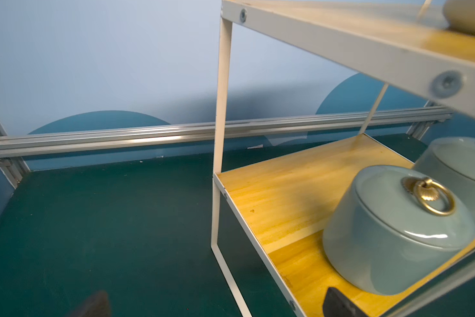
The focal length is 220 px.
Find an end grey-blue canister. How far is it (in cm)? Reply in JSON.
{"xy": [401, 224], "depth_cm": 14.1}
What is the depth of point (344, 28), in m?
0.094
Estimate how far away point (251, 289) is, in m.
0.333
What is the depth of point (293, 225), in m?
0.230
